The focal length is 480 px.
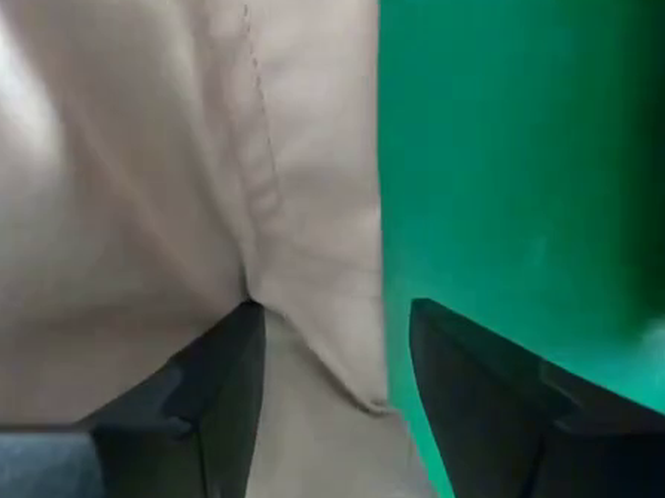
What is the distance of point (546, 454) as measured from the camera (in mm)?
62

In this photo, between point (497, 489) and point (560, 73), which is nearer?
point (497, 489)

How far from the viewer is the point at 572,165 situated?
130mm

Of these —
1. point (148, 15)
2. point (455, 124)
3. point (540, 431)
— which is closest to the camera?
point (540, 431)

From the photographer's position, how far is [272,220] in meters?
0.105

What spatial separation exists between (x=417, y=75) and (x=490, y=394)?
0.069m

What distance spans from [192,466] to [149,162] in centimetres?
6.2

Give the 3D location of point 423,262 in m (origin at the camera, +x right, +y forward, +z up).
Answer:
(0.022, 0.122, -0.003)

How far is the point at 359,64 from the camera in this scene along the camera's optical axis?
0.330 feet

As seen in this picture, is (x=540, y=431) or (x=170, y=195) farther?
(x=170, y=195)

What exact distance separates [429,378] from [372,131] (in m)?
0.053

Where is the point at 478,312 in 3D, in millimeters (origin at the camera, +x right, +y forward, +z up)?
(38, 133, -17)

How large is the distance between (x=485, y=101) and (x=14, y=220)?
0.106 metres

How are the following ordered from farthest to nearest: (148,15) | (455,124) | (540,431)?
(455,124)
(148,15)
(540,431)

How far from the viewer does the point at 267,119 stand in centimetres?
9.8

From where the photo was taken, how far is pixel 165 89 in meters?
0.091

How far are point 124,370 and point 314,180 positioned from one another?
60mm

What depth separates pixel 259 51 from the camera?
94 millimetres

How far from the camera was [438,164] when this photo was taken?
116 mm

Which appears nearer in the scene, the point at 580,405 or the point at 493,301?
the point at 580,405

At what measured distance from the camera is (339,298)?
0.373 feet

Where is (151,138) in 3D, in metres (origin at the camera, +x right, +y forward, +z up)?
(-0.036, 0.093, 0.022)

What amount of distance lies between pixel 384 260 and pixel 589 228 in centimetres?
6.0
